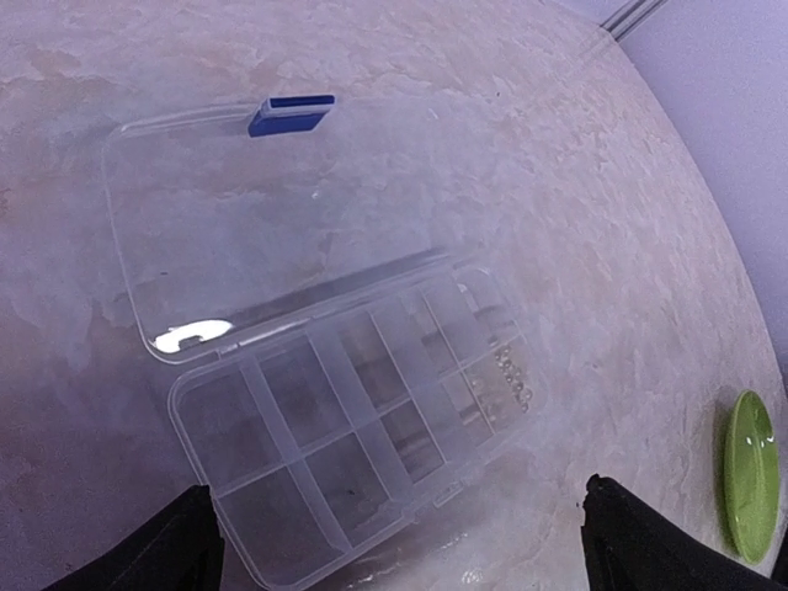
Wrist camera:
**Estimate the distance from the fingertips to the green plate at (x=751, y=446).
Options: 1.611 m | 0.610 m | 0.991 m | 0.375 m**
0.375 m

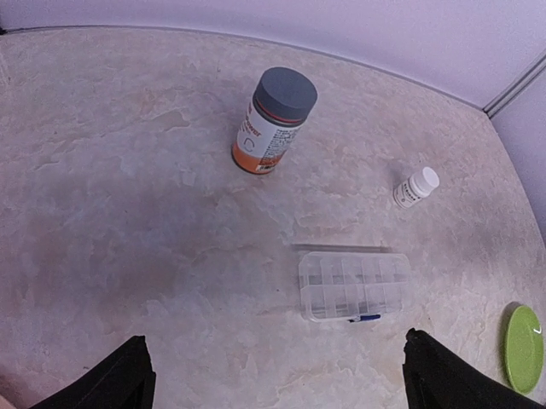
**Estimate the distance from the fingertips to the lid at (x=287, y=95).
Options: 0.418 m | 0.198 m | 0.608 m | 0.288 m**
0.198 m

